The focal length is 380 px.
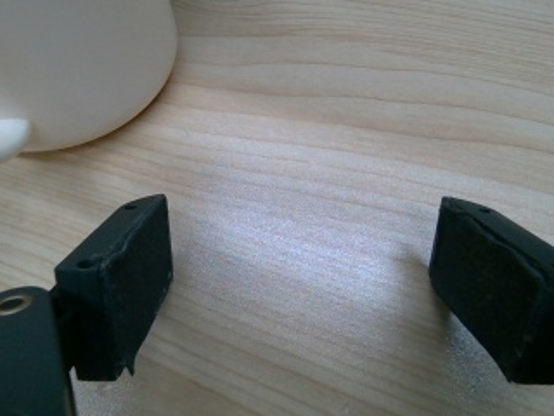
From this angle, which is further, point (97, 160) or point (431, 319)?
point (97, 160)

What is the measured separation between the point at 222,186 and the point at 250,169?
0.035ft

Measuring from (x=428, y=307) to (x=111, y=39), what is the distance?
11.2cm

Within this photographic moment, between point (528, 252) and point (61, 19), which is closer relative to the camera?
point (528, 252)

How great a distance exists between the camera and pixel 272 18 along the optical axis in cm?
15.5

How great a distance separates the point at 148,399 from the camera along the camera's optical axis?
0.089 m

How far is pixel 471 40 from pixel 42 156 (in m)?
0.165

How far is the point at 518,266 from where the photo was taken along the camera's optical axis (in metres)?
0.065

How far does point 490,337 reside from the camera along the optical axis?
7.2 centimetres

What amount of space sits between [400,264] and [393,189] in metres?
0.024

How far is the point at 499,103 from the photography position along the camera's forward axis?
135mm

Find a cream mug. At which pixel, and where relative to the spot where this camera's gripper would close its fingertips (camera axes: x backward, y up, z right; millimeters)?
(35, 61), offset (21, 43, -67)

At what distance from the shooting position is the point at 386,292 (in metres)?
0.103

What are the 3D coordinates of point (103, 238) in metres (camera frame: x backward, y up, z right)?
(-0.068, -0.006, -0.032)

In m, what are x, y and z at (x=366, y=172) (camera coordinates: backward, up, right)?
(-0.121, 0.011, 0.028)

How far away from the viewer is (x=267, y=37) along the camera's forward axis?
150 mm

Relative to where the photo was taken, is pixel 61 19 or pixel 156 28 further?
pixel 156 28

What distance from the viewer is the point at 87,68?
10.0 centimetres
